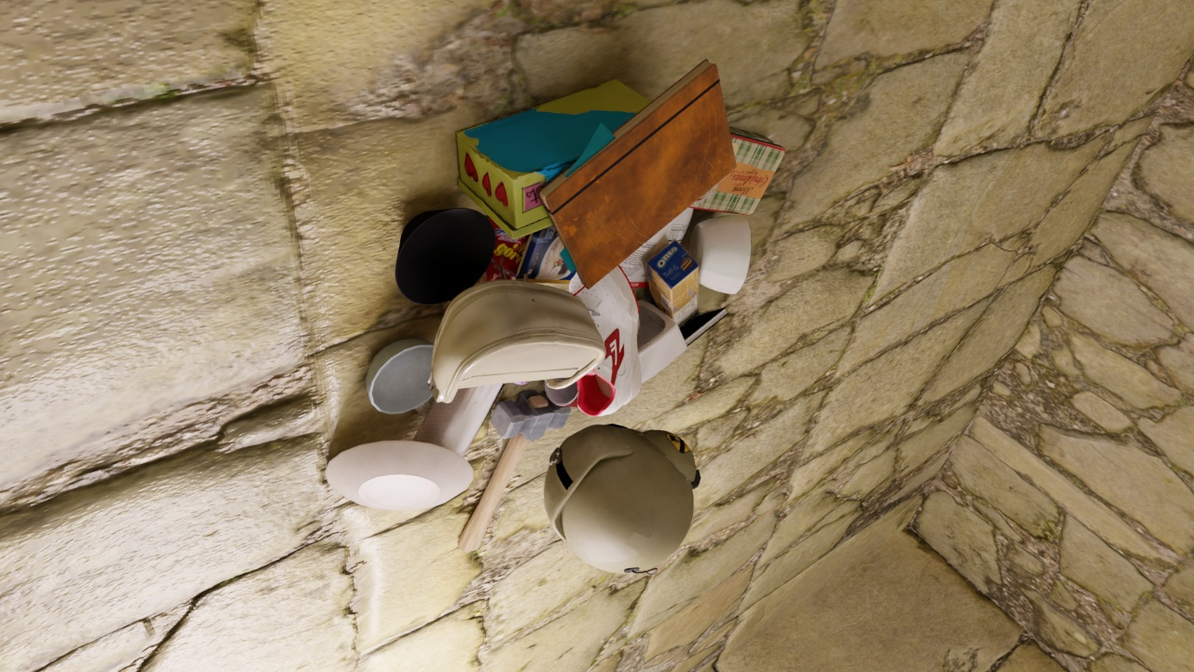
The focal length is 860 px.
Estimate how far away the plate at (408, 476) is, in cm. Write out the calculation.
Edges: (326, 476), (472, 476)
True span ≈ 19.1 cm
Span in pixels = 472 - 326 = 146 px
Distance from the camera = focal length * true span / span in pixels = 860 * 19.1 / 146 = 112.5 cm
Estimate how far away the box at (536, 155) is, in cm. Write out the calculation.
Edges: (457, 165), (649, 101)
True span ≈ 22.3 cm
Span in pixels = sqrt((649 - 457)^2 + (165 - 101)^2) = 202 px
Distance from the camera = focal length * true span / span in pixels = 860 * 22.3 / 202 = 94.9 cm
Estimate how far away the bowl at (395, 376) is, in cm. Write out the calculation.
Edges: (400, 339), (400, 413)
True span ≈ 9.1 cm
Span in pixels = 413 - 339 = 74 px
Distance from the camera = focal length * true span / span in pixels = 860 * 9.1 / 74 = 105.8 cm
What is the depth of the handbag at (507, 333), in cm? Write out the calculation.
Edges: (431, 362), (602, 340)
True span ≈ 20.8 cm
Span in pixels = sqrt((602 - 431)^2 + (362 - 340)^2) = 172 px
Distance from the camera = focal length * true span / span in pixels = 860 * 20.8 / 172 = 104.0 cm
